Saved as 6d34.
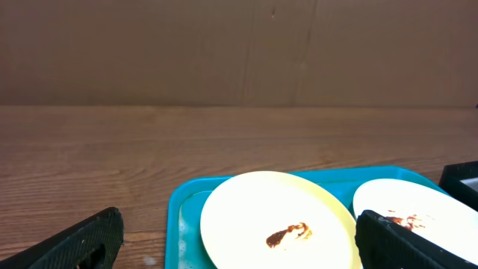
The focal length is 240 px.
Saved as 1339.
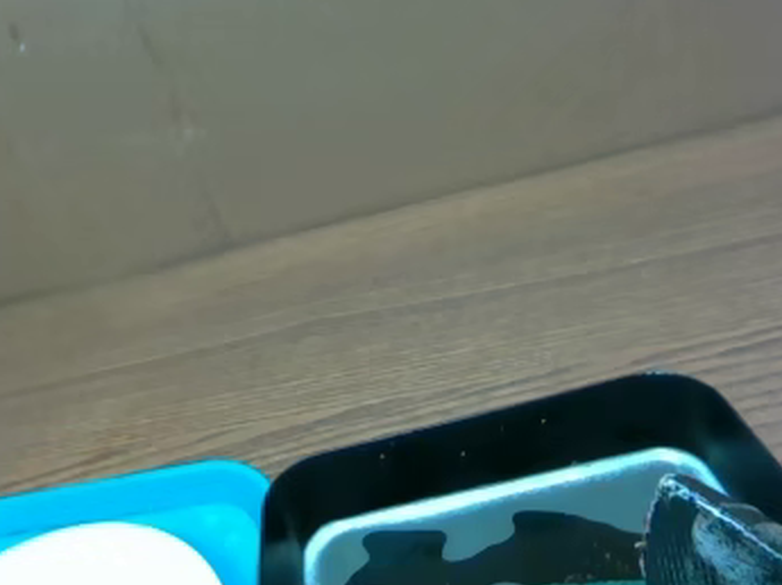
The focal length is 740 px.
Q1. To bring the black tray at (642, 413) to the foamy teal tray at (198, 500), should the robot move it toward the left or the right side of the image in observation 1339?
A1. left

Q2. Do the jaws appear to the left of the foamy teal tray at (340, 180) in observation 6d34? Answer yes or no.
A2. yes

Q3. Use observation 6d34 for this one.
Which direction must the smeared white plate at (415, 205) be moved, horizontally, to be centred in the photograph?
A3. left

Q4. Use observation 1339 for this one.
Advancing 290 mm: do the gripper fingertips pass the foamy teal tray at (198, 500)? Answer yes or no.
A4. yes

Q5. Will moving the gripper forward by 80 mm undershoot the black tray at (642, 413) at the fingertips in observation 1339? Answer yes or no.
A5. yes

